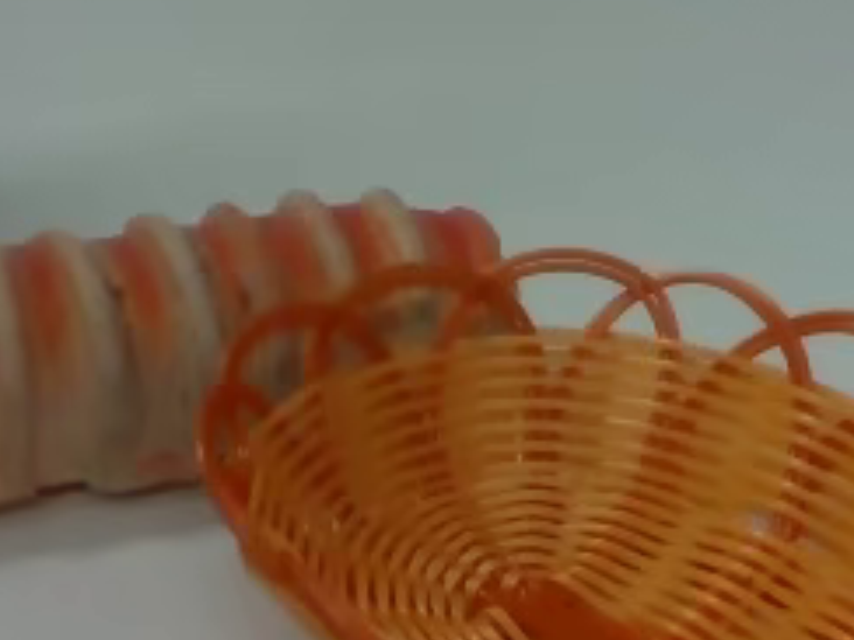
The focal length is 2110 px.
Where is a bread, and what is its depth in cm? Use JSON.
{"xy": [106, 354], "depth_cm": 37.9}
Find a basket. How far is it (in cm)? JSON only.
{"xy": [733, 603], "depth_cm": 33.8}
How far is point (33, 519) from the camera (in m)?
0.385
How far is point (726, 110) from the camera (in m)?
0.587
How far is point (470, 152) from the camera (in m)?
0.555
